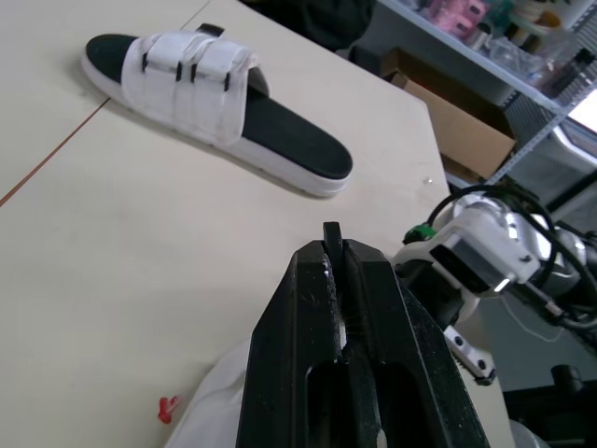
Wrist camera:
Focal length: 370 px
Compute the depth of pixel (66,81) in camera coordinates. roughly 32.3 centimeters
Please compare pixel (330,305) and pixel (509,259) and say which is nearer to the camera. pixel (330,305)
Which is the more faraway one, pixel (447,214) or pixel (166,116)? pixel (166,116)
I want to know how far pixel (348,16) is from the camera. roughly 89.2 centimeters
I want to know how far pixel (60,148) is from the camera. roughly 27.7 centimeters
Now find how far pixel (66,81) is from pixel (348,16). roughly 76.1 centimeters
